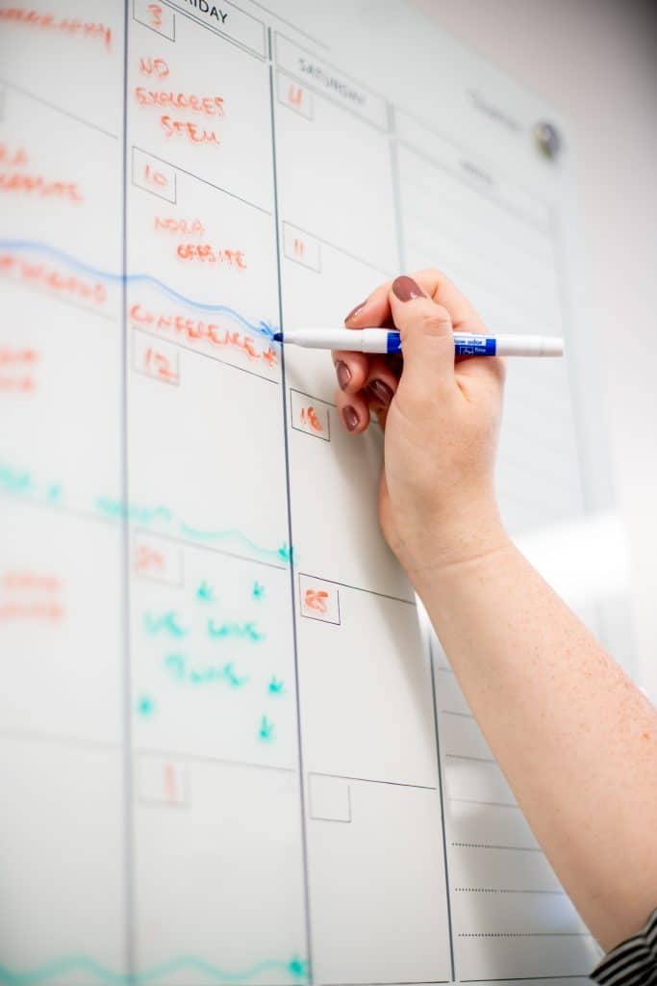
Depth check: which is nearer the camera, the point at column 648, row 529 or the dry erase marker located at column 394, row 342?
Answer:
the dry erase marker located at column 394, row 342
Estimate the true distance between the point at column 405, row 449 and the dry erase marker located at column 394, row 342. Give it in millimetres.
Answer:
about 50 millimetres
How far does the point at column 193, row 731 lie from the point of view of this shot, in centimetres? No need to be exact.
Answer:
about 67 centimetres
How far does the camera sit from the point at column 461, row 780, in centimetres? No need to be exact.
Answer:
about 77 centimetres
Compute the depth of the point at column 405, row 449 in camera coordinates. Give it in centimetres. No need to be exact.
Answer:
about 75 centimetres
